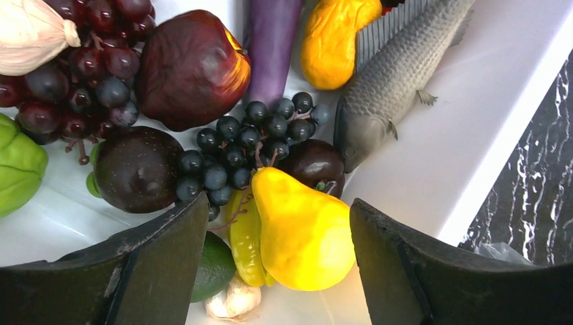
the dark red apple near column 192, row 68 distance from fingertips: 4.1 in
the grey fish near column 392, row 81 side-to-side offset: right by 3.5 in
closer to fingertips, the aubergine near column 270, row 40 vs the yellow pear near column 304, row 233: the yellow pear
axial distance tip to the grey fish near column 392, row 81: 4.7 in
